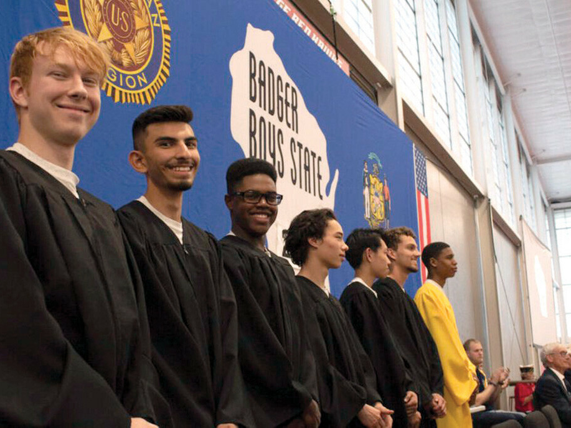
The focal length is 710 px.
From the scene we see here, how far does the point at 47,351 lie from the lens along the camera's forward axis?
1514 millimetres

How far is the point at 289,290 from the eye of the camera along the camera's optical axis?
2947 mm

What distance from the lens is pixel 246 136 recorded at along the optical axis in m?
4.38

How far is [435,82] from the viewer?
12.6 meters

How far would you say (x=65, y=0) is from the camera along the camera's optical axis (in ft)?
9.75

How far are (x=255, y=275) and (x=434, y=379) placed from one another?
1901 mm

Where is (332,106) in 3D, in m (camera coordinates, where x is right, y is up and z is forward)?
(0.39, 0.89, 5.87)

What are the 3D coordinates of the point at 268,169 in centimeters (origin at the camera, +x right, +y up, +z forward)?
(-8, 19, 306)

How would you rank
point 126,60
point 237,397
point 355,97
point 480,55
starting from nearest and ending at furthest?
point 237,397
point 126,60
point 355,97
point 480,55

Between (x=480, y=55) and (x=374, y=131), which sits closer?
(x=374, y=131)

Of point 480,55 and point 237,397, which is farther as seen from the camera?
point 480,55

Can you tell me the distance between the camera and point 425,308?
482 centimetres

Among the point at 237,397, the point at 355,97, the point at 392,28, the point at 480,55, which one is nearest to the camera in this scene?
the point at 237,397

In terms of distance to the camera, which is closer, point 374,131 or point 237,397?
point 237,397

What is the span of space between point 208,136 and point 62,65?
6.95ft

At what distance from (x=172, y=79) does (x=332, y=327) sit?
1.49 metres

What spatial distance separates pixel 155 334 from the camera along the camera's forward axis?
2138 mm

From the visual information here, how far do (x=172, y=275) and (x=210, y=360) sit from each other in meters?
0.30

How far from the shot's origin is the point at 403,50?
10412mm

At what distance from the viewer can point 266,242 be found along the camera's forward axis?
4.44m

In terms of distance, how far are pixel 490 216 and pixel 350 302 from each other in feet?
36.0

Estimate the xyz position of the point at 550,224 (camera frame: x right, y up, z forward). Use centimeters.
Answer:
(997, -41, 2706)

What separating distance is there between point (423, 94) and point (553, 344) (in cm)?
479
